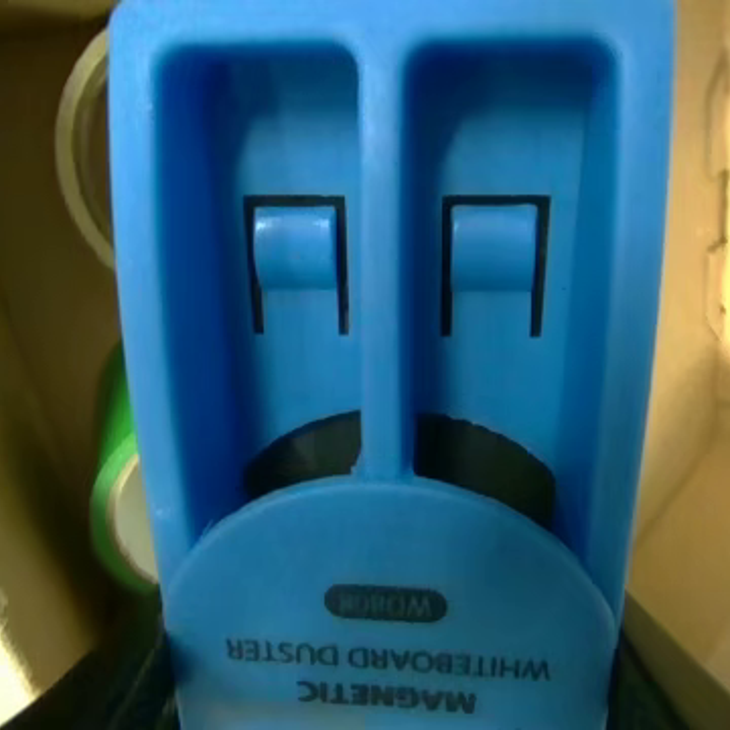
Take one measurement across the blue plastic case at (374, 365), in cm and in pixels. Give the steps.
Actual size ≈ 5.2 cm
Opposite edges: (128, 365), (649, 365)
Size in pixels = 649 - 128 = 521 px
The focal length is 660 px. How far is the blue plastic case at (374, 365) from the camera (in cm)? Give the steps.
Depth = focal length × actual size / size in pixels = 660 × 5.2 / 521 = 6.6 cm
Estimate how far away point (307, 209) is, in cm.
7.0
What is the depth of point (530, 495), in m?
0.075
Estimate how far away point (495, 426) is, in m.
0.075
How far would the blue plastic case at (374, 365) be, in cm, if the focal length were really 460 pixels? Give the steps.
Depth = focal length × actual size / size in pixels = 460 × 5.2 / 521 = 4.6 cm
